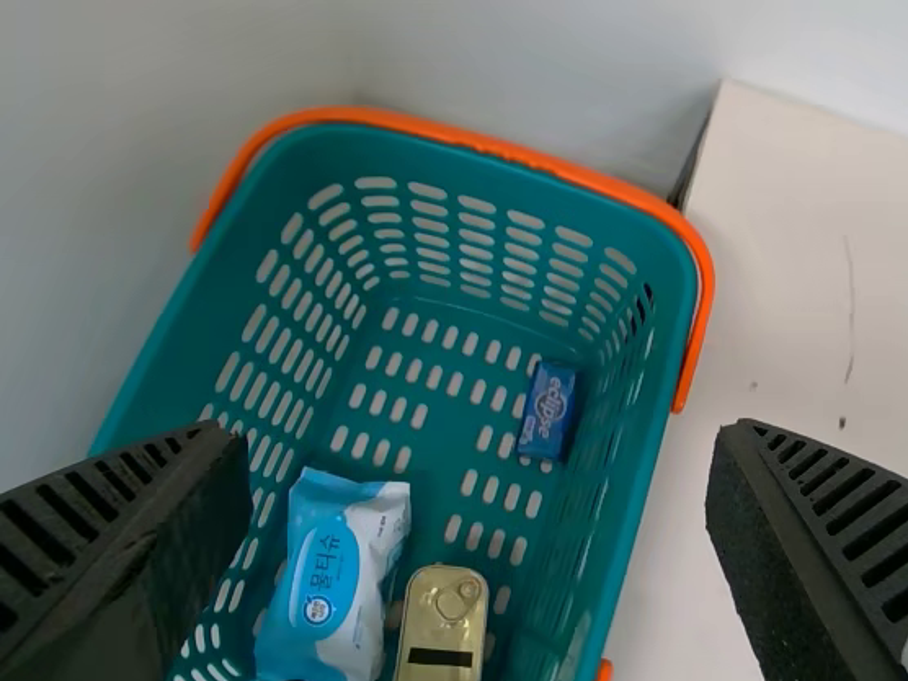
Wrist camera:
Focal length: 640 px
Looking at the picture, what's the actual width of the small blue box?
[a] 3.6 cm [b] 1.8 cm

a

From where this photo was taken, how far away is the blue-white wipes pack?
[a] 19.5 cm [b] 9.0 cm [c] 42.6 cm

c

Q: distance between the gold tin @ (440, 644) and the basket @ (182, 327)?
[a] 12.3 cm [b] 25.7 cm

b

